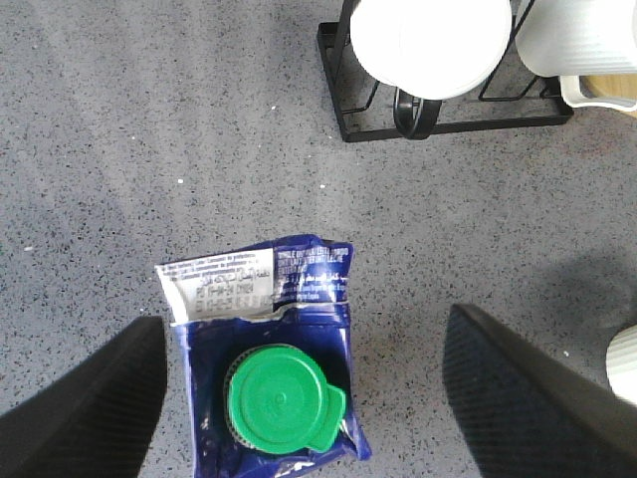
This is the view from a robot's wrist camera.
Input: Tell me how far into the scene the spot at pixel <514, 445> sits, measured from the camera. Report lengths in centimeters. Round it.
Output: 8 centimeters.
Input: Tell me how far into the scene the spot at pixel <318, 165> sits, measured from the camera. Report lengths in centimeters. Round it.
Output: 44 centimeters.
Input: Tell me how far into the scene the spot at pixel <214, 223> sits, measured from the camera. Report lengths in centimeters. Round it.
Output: 40 centimeters.
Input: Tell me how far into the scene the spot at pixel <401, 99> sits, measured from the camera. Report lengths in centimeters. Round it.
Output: 38 centimeters.
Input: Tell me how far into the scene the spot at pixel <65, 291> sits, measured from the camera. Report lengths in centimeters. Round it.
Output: 36 centimeters.
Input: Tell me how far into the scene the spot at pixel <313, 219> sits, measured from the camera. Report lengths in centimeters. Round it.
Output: 41 centimeters.
